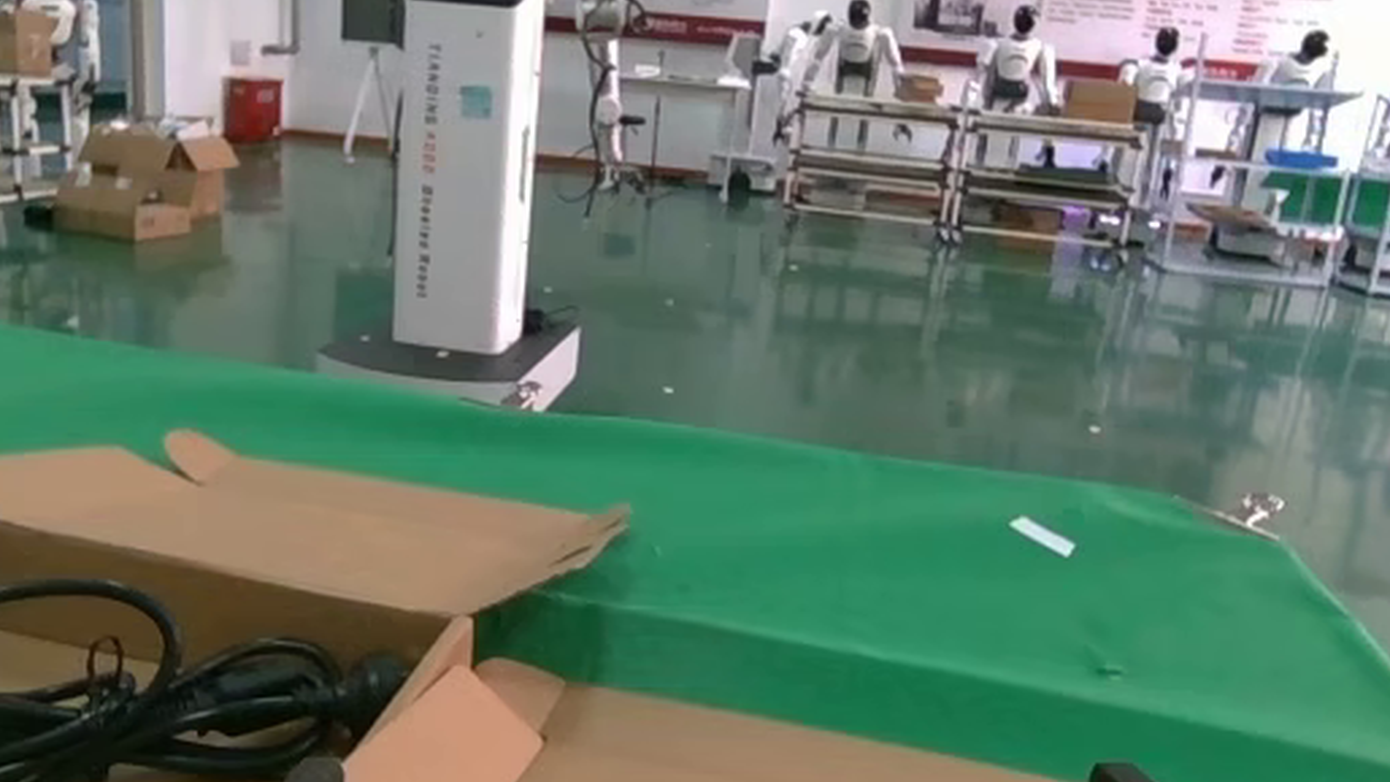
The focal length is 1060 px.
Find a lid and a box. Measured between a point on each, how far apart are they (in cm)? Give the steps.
Lid: at (350, 537), depth ≈ 56.5 cm
Box: at (1096, 98), depth ≈ 574.3 cm
Difference in the image plane ≈ 303.3 cm
Depth difference = 574.3 − 56.5 = 517.8 cm
Distance = √(difference in the image plane² + depth difference²) = √(303.3² + 517.8²) = 600.1 cm
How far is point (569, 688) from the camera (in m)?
0.49
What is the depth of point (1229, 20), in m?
5.97
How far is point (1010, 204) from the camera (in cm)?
600.7
